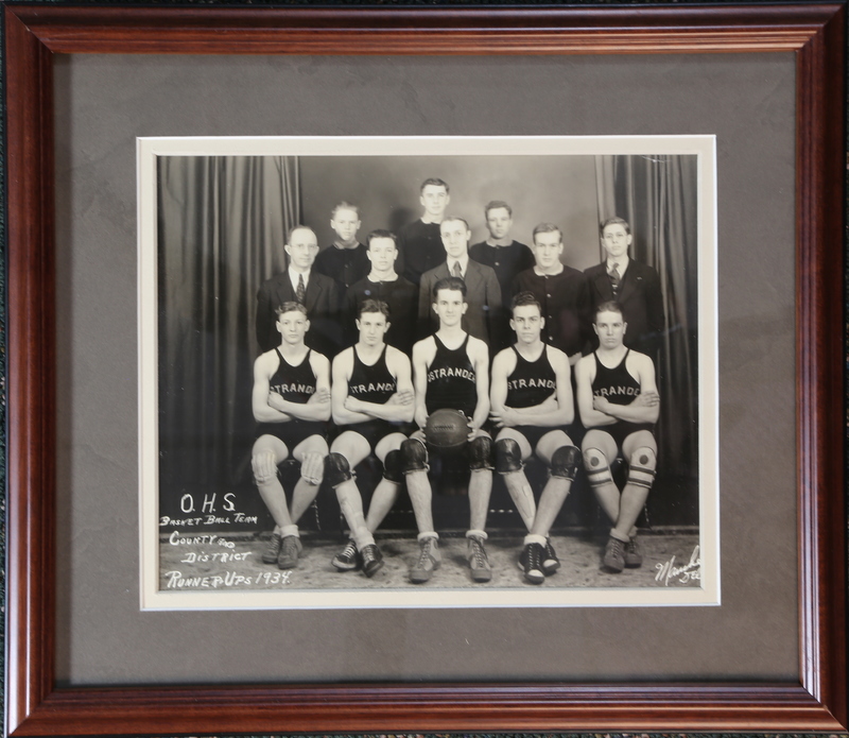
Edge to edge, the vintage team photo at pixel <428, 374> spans 263 millimetres.
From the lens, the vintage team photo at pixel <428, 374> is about 369 millimetres away.
